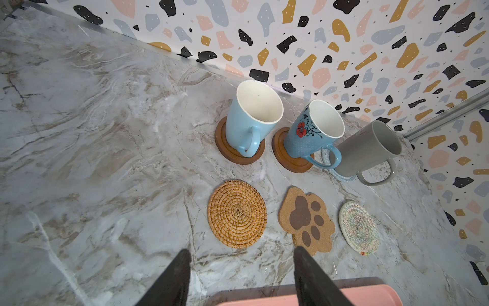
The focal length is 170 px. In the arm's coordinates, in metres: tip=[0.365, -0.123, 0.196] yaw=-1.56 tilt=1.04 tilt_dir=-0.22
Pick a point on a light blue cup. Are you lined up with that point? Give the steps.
Light blue cup: at (257, 106)
Going straight down, the gripper lands at: (194, 263)
Gap right in the picture: about 0.067 m
Gap up in the picture: about 0.229 m
Picture right, in the arm's axes = (cos(yaw), sin(yaw)) = (cos(-1.56), sin(-1.56)) = (0.011, -1.000)
Picture up, in the arm's axes = (-sin(yaw), cos(yaw)) = (1.000, 0.011)
Move = gap right * picture right + gap up * picture up = 0.067 * (0.011, -1.000) + 0.229 * (1.000, 0.011) = (0.230, -0.064) m
New position = tip + move = (0.365, -0.123) + (0.230, -0.064) = (0.595, -0.187) m
Length of the move = sqrt(0.230^2 + (-0.064)^2) = 0.239 m
Lined up (within 0.02 m)? 0.239 >= 0.02, so no
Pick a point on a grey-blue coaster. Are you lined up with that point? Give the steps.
Grey-blue coaster: at (337, 174)
Going straight down, the gripper lands at: (194, 263)
Gap right in the picture: about 0.316 m
Gap up in the picture: about 0.177 m
Picture right, in the arm's axes = (cos(yaw), sin(yaw)) = (cos(-1.56), sin(-1.56)) = (0.011, -1.000)
Picture up, in the arm's axes = (-sin(yaw), cos(yaw)) = (1.000, 0.011)
Move = gap right * picture right + gap up * picture up = 0.316 * (0.011, -1.000) + 0.177 * (1.000, 0.011) = (0.180, -0.314) m
New position = tip + move = (0.365, -0.123) + (0.180, -0.314) = (0.545, -0.437) m
Length of the move = sqrt(0.180^2 + (-0.314)^2) = 0.362 m
Lined up (within 0.02 m)? 0.362 >= 0.02, so no
